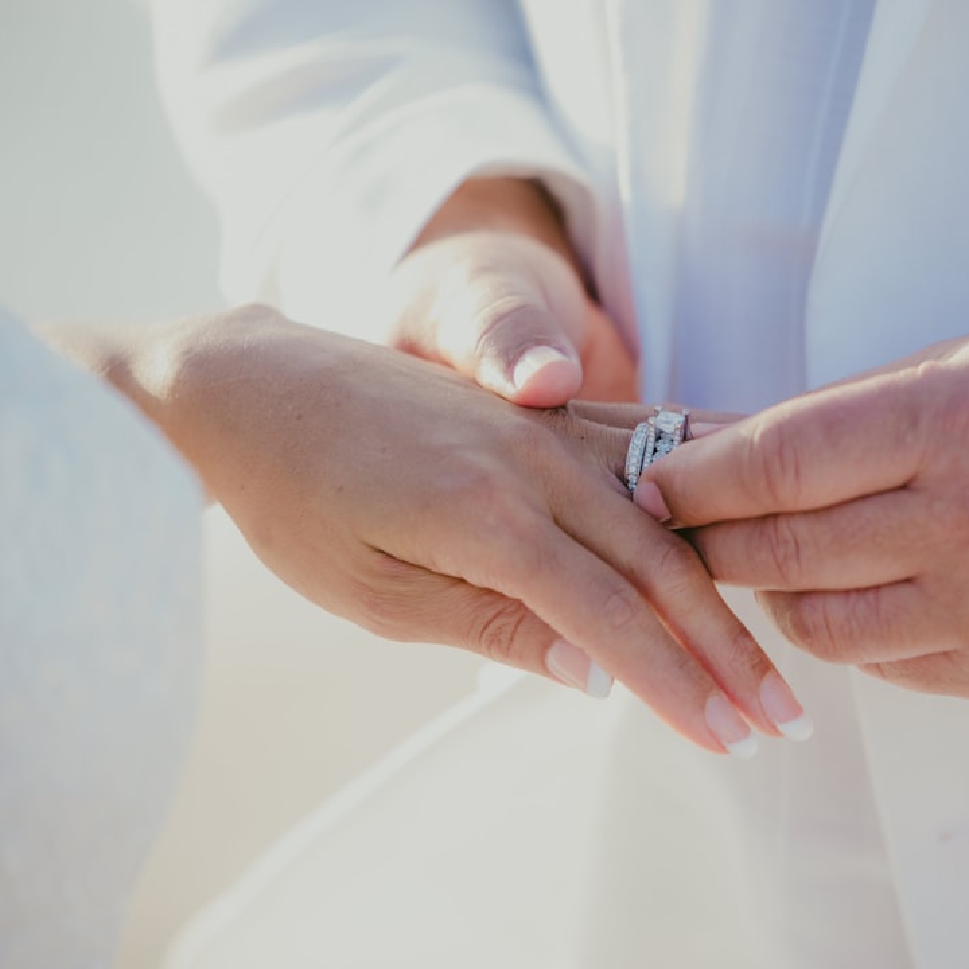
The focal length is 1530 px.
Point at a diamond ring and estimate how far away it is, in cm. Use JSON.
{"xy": [653, 442], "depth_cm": 35.2}
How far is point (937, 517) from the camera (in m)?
0.307
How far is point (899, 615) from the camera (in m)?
0.318
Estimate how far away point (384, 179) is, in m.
0.444
